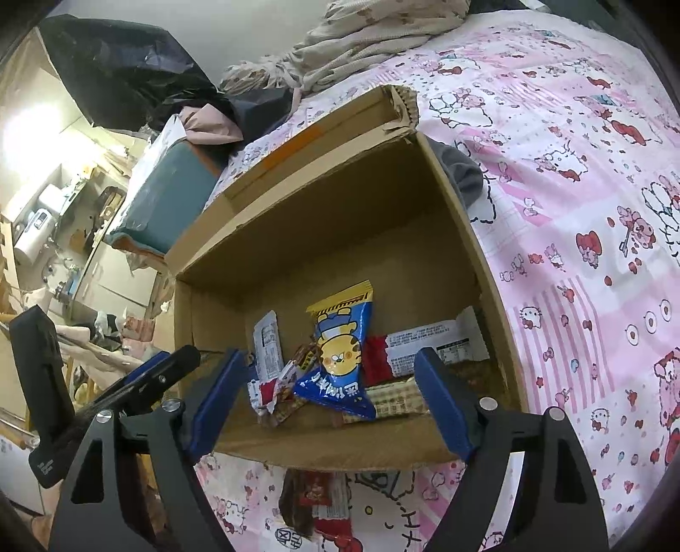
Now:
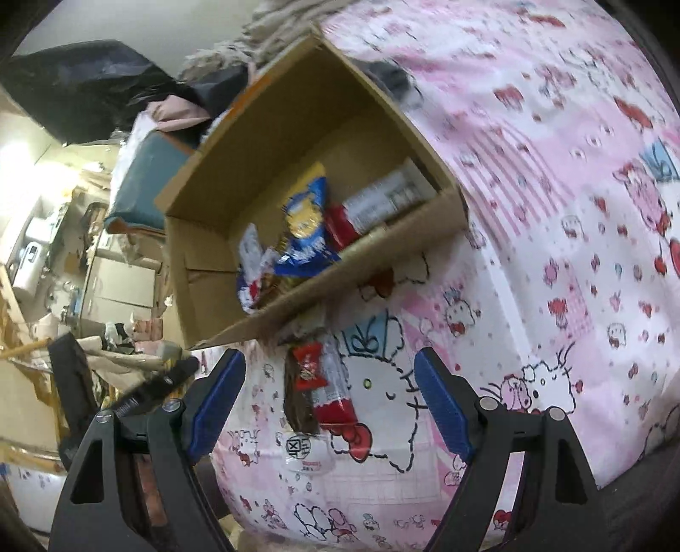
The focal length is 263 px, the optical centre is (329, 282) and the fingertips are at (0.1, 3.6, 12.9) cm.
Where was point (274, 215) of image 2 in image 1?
[301, 316]
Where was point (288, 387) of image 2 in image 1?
[288, 491]
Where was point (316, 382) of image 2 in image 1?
[320, 502]
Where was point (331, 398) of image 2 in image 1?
[331, 516]
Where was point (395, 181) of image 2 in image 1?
[448, 331]
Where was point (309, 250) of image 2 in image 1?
[338, 390]
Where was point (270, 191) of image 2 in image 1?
[299, 279]
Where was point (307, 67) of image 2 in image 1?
[385, 154]
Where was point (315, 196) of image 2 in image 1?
[356, 327]
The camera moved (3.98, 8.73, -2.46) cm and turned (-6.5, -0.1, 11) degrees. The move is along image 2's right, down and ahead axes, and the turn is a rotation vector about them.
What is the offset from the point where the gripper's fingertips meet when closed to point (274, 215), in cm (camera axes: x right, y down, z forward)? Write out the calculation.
Same point in image 1: (301, 316)
Lens distortion: small
Corrected for the turn = (301, 316) rotated by (6.5, 0.1, -11) degrees = (306, 291)
Disparity in y = 291 - 215 = 76 px
Pixels from centre = 291 - 282 = 9 px
Depth = (focal length * move down - pixels from centre * move ahead) / disparity = (263 * 8.73 - 9 * (-2.46)) / 76 = (2295.99 - (-22.14)) / 76 = 2318.13 / 76 = 30.5 cm
Right of the camera ~ -6.6 cm
Down from the camera ~ -8.2 cm
From the fingertips = (right, down, depth) - fingertips = (-6.6, -8.2, 30.5) - (0.1, 3.6, 12.9) = (-6.7, -11.8, 17.6) cm
Between the fingers? no
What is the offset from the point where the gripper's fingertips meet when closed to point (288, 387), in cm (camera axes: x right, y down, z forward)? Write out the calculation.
Same point in image 1: (288, 491)
Lens distortion: too large to triangulate
Depth ~ 25.0 cm
Right of the camera ~ -4.1 cm
Down from the camera ~ 10.7 cm
From the fingertips = (right, down, depth) - fingertips = (-4.1, 10.7, 25.0) - (0.1, 3.6, 12.9) = (-4.2, 7.1, 12.1) cm
Between the fingers? no
